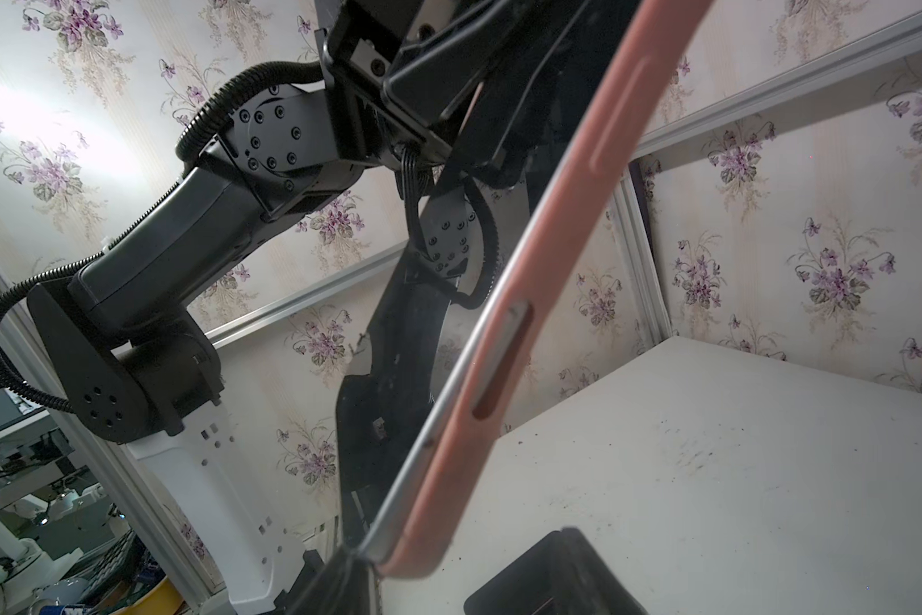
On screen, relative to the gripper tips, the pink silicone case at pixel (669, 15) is higher.
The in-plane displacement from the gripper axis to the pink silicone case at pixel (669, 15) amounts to 0.03 meters to the right and 0.10 meters up.
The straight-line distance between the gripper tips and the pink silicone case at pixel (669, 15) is 0.11 meters.
